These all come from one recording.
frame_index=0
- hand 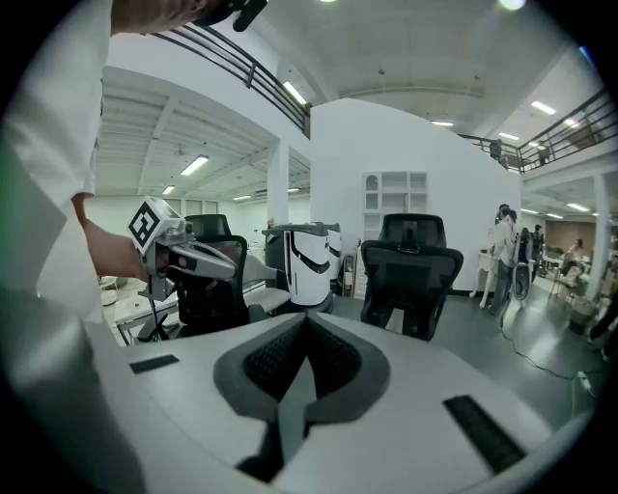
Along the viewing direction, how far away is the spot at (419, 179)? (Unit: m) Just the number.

1.75

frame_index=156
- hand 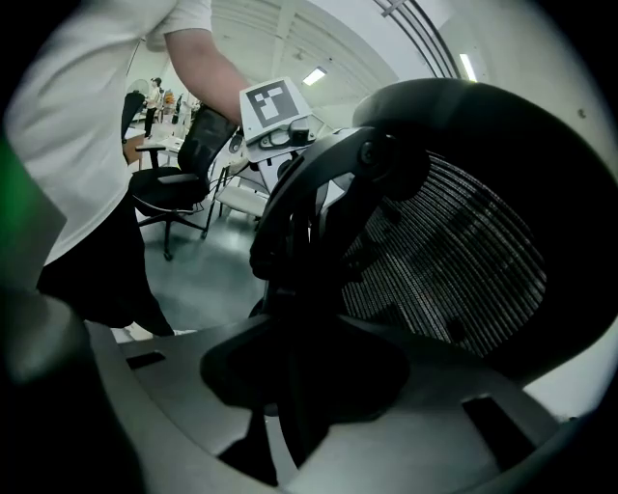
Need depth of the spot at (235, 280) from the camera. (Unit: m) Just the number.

1.03

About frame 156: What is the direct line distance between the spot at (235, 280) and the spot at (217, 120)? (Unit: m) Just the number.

1.14

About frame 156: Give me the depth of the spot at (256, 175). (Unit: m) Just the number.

1.23

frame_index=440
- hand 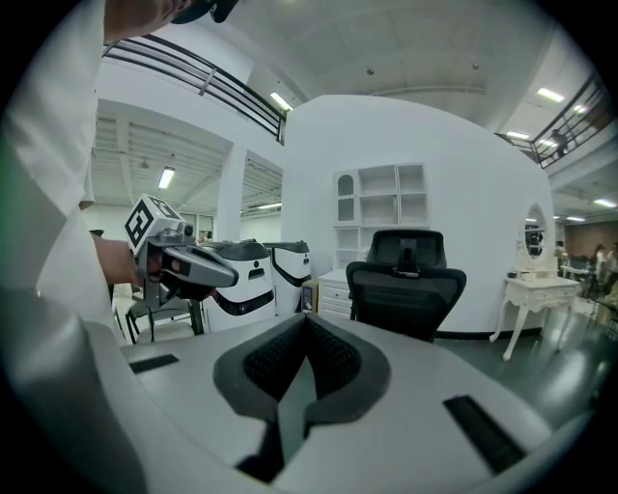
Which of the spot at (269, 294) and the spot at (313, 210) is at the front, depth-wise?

spot at (269, 294)

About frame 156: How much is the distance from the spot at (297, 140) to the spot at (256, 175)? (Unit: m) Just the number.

1.25

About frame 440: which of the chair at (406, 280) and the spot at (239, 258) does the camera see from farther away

spot at (239, 258)

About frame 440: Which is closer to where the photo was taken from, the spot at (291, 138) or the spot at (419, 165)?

spot at (419, 165)

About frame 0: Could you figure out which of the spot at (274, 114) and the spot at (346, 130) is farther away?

spot at (346, 130)

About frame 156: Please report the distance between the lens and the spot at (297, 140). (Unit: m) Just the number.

0.18

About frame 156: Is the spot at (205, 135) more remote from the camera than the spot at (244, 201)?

No

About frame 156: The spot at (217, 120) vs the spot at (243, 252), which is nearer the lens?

spot at (217, 120)

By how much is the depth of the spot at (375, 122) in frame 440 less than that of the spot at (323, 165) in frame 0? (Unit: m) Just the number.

1.10

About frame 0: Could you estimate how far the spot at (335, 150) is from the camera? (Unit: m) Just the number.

2.33

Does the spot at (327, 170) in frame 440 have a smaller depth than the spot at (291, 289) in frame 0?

No

